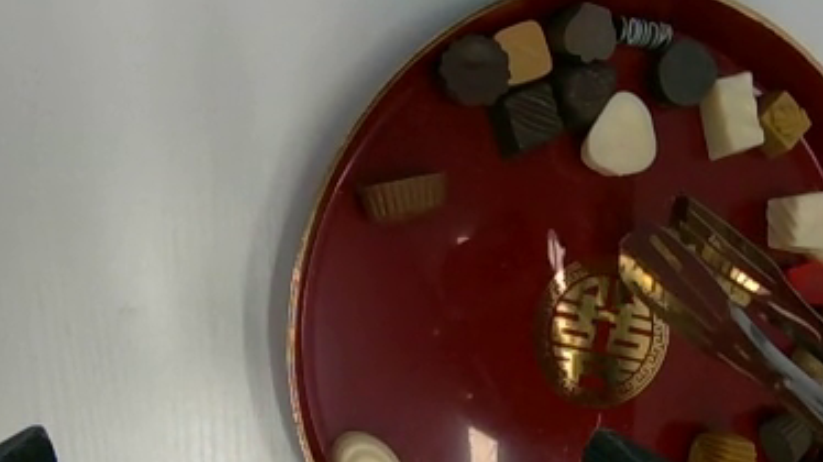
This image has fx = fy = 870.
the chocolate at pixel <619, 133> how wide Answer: roughly 3.0 cm
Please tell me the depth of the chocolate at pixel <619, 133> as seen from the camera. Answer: About 36.8 cm.
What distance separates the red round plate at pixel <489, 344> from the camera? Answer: Looks like 37.9 cm.
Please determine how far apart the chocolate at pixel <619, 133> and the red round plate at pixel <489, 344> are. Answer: Looks like 10.6 cm.
